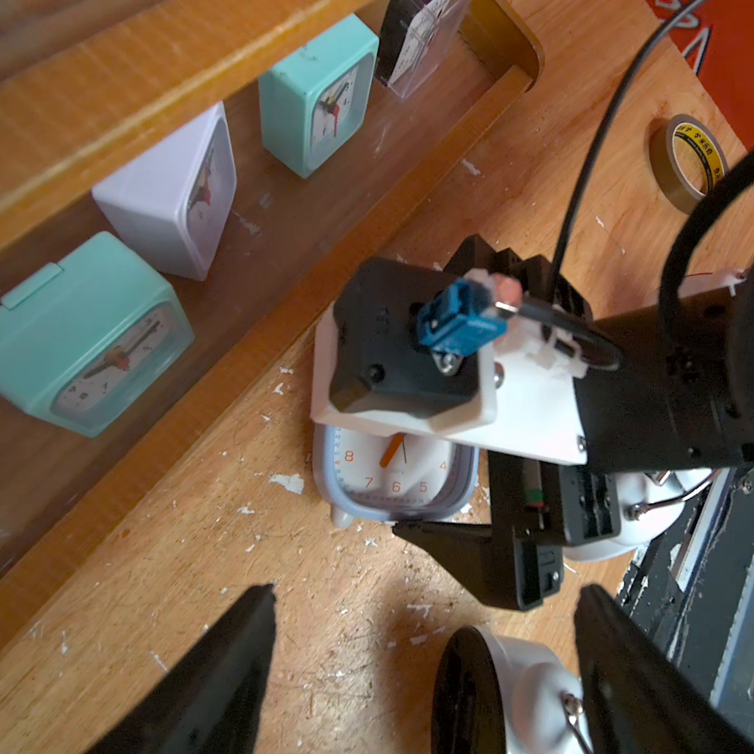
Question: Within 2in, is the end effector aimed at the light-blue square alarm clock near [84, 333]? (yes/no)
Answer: No

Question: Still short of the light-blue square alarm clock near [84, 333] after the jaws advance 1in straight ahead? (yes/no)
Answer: Yes

